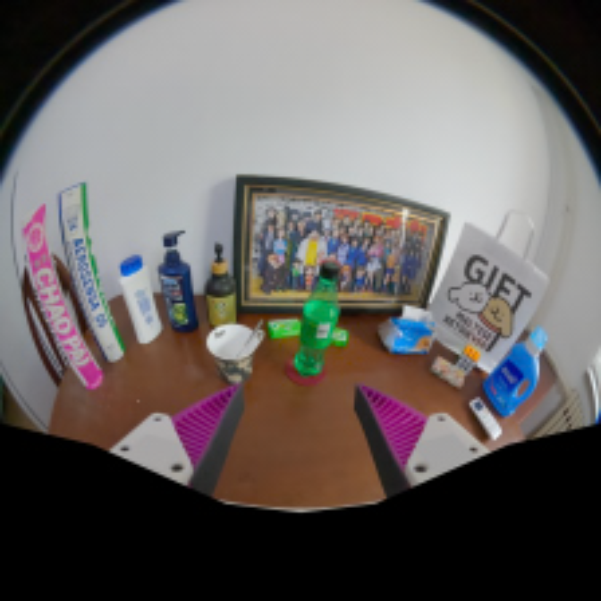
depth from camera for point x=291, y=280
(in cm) 61.1 cm.
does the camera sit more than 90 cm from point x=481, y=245 No.
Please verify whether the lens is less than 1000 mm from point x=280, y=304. Yes.
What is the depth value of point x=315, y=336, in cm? 40.1 cm.
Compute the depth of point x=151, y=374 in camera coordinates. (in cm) 41.2 cm.
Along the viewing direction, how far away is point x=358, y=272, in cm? 63.4 cm.
